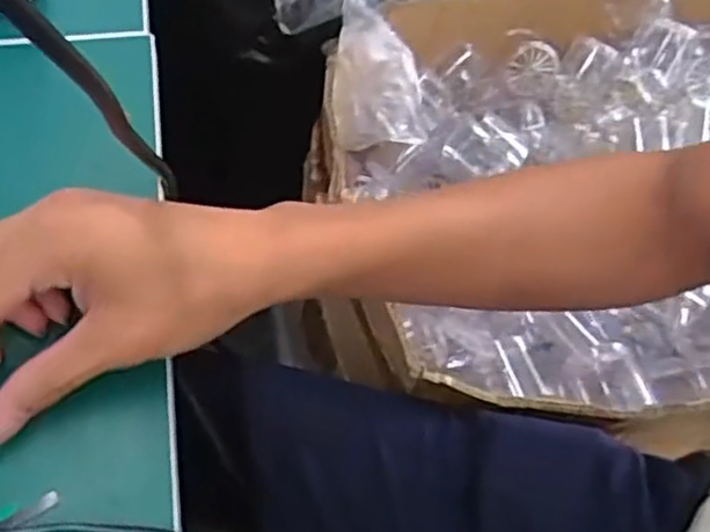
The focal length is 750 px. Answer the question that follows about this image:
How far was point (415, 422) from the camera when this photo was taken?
1.866 feet

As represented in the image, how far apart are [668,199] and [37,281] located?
29.2 centimetres

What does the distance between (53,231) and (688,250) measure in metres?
0.301

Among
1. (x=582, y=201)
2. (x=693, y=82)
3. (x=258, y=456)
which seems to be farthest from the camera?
(x=693, y=82)

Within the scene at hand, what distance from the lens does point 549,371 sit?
671mm

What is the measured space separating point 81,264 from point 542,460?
35.5 centimetres

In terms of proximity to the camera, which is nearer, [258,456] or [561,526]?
[561,526]

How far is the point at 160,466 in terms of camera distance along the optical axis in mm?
312

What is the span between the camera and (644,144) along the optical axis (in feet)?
2.393

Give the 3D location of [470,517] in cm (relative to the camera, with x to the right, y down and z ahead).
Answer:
(7.2, 16.0, 51.6)

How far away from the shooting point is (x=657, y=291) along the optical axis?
0.406 m

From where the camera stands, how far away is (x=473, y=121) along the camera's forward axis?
29.22 inches

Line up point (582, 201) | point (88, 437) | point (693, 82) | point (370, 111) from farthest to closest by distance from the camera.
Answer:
1. point (693, 82)
2. point (370, 111)
3. point (582, 201)
4. point (88, 437)

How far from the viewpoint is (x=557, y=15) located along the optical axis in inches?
31.49

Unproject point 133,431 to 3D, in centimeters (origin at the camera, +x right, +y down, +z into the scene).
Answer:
(-9.4, 6.9, 31.8)

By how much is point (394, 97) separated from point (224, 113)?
18.6 centimetres

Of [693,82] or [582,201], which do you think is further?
[693,82]

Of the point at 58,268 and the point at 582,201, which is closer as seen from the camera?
the point at 58,268

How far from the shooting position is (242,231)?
0.308m

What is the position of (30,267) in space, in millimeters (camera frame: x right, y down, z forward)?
(-125, 1, 279)

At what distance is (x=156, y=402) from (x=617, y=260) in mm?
231

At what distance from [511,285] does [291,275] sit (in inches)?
4.84

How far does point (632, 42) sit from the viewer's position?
802mm
